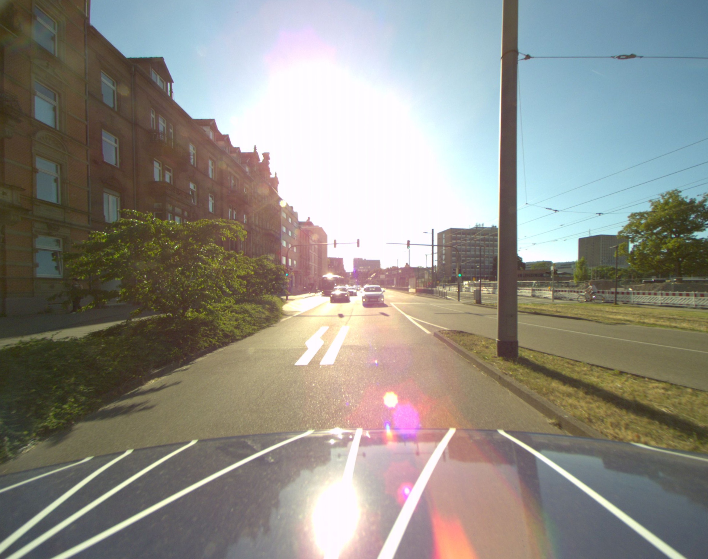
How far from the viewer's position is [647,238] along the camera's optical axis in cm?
5950

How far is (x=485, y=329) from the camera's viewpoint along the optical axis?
9092 millimetres

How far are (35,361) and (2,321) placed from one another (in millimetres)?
12498

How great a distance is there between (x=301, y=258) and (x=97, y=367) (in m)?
63.2

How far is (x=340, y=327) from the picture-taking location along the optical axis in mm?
10990

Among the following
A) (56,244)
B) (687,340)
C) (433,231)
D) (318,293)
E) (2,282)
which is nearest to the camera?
(687,340)

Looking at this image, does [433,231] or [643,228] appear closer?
[433,231]

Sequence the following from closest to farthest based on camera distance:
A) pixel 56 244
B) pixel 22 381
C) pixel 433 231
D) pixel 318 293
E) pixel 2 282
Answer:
pixel 22 381 → pixel 2 282 → pixel 56 244 → pixel 433 231 → pixel 318 293

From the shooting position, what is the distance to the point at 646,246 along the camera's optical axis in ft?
183

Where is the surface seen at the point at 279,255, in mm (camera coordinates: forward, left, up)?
(50376, 13551, 4195)

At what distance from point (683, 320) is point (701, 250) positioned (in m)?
60.1

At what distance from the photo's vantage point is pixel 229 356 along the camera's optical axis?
673 centimetres

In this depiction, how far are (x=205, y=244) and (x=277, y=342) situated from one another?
350 centimetres

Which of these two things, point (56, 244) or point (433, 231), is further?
point (433, 231)

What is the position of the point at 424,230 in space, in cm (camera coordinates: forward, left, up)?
(3636, -934, 643)

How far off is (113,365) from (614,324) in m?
15.6

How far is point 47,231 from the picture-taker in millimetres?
13633

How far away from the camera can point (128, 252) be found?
6.98m

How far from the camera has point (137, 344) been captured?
577 centimetres

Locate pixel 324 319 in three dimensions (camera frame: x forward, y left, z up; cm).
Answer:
(1355, 144, -199)

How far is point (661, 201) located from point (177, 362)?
82854mm

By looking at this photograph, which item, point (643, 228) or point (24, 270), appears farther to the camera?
point (643, 228)

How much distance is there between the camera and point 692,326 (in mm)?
10028
